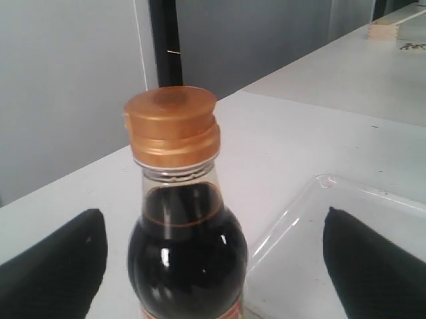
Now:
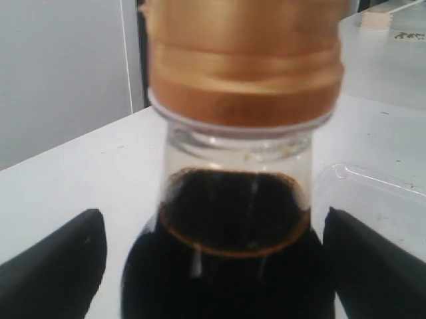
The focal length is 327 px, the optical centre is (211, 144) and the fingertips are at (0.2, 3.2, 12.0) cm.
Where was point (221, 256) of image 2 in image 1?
[178, 226]
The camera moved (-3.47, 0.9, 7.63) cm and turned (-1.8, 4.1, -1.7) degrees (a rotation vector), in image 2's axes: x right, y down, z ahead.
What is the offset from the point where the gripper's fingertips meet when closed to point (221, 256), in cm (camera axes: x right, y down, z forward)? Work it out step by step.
Match in image 1: (178, 226)
Lens distortion: small
Corrected for the turn = (178, 226) rotated by (1.8, -4.1, 1.7) degrees = (152, 215)
Parallax in x = 152 - 221 = -69 px
Pixels from centre = 152 - 211 = -59 px
Depth = (focal length * move right - pixels from centre * move ahead) / parallax = (327 * (-3.47) - (-59) * 7.63) / (-69) = (-1134.69 - (-450.17)) / (-69) = -684.52 / (-69) = 9.9 cm
Right of the camera = (x - centre x) * depth / focal length = (221 - 211) * 9.9 / 327 = 0.3 cm
Down from the camera = (y - centre y) * depth / focal length = (256 - 144) * 9.9 / 327 = 3.4 cm
From the fingertips = (right, down, depth) - fingertips = (0.3, 3.4, 9.9) - (0.2, 3.2, 12.0) = (0.1, 0.2, -2.1) cm
Between the fingers? yes
